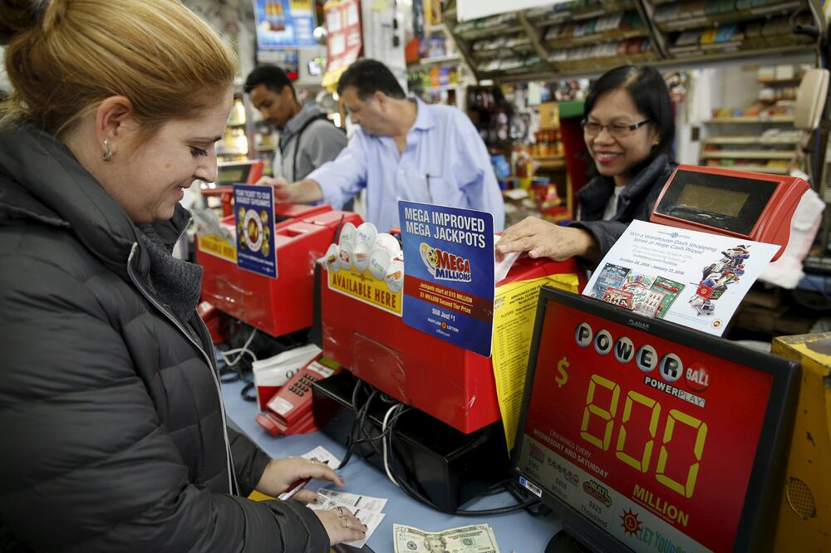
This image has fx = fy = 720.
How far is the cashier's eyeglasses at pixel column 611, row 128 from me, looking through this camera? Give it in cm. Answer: Looks like 149.2 cm.
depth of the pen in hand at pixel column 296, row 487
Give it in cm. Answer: That's 112.4 cm.
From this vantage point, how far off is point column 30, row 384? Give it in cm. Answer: Point column 30, row 384 sits about 71.5 cm away.
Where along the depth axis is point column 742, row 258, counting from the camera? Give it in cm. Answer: I'd estimate 90.1 cm.
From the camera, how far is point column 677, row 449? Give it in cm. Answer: 84.3 cm.
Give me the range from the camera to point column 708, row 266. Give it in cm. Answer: Looks like 91.7 cm.
